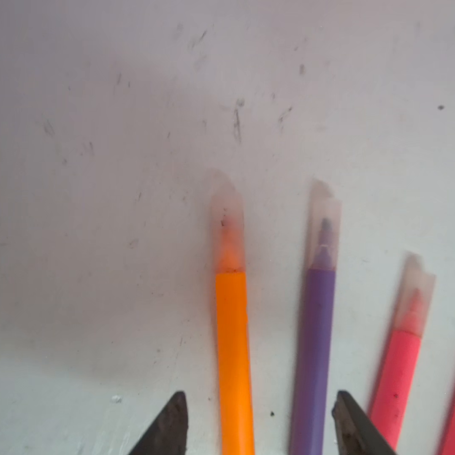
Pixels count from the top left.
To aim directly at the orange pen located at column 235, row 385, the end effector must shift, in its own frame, down.
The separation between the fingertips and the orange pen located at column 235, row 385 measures 37 millimeters.
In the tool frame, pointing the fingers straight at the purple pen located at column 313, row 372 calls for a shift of 27 millimeters to the right and 27 millimeters down.
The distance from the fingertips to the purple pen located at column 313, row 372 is 54 millimeters.
